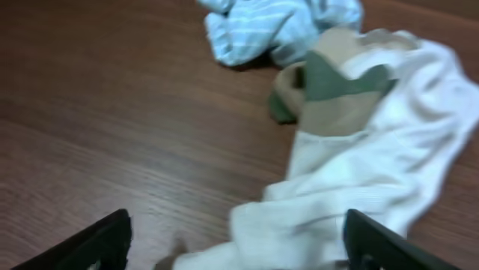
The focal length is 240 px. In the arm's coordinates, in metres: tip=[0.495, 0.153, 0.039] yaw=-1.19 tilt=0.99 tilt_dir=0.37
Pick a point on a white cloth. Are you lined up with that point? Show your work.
White cloth: pixel (373, 172)
Going straight down, the gripper lands at: (236, 233)
Error right in the image ≈ 0.073 m
Error up in the image ≈ 0.030 m
Image right, in the arm's axes = (cos(yaw), sin(yaw)) = (cos(-1.19), sin(-1.19)) = (0.372, -0.928)
Image up, in the arm's axes = (-sin(yaw), cos(yaw)) = (0.928, 0.372)
Move = error right × image right + error up × image up = 0.073 × (0.372, -0.928) + 0.030 × (0.928, 0.372) = (0.055, -0.057) m
Goal = tip + move = (0.495, 0.153) + (0.055, -0.057) = (0.550, 0.096) m
Length of the move = √(0.055² + (-0.057)²) = 0.079 m
Lined up (within 0.02 m)? 0.079 ≥ 0.02, so no
